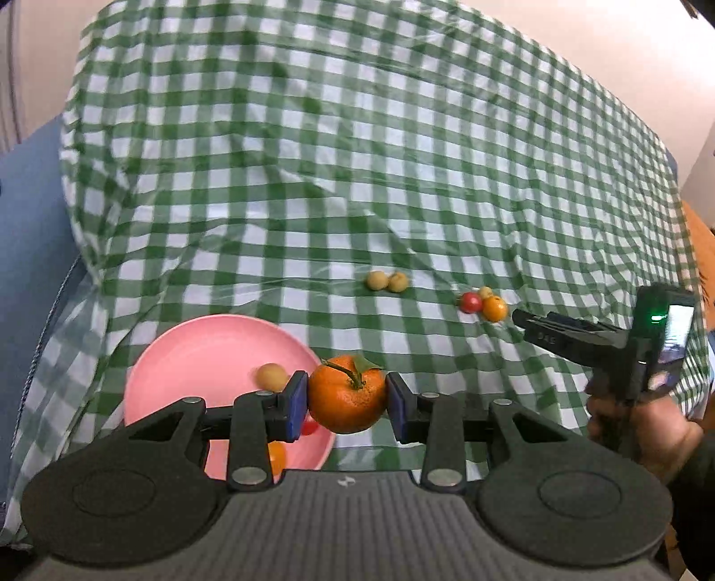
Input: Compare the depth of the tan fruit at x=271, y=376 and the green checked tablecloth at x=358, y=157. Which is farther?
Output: the green checked tablecloth
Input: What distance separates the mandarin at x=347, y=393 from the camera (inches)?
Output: ~5.1 inches
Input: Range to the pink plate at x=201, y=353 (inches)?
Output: ~12.2 inches
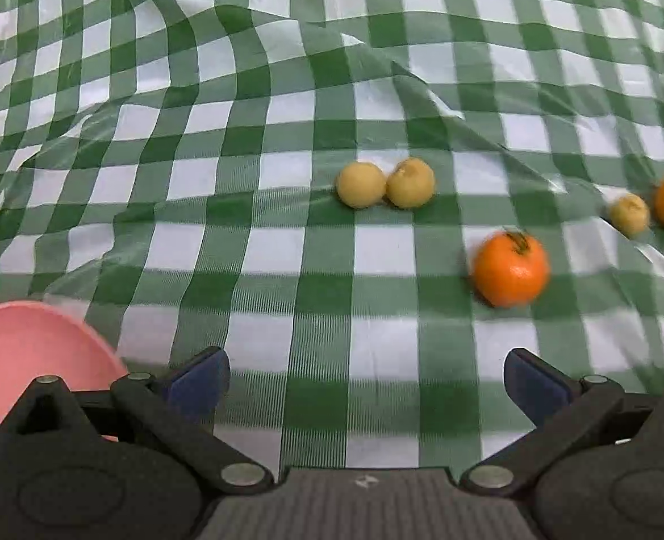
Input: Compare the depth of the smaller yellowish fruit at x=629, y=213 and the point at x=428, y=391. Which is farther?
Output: the smaller yellowish fruit at x=629, y=213
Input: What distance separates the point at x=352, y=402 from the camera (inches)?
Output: ~7.1 inches
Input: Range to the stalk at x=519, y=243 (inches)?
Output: ~7.4 inches
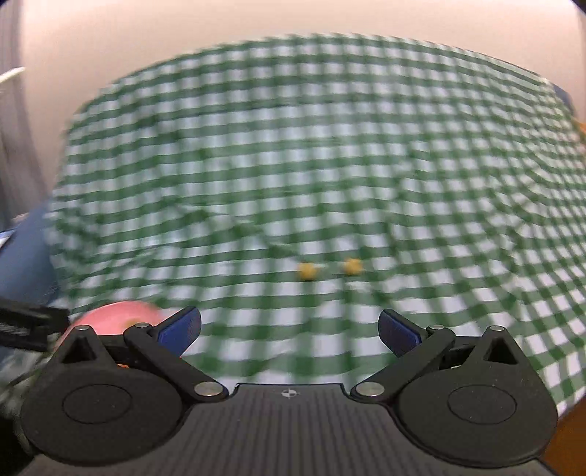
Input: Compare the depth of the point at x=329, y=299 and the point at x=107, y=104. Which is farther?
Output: the point at x=107, y=104
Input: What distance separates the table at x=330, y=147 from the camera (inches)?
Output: ~23.1 inches
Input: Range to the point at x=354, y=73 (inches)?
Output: ~22.6 inches
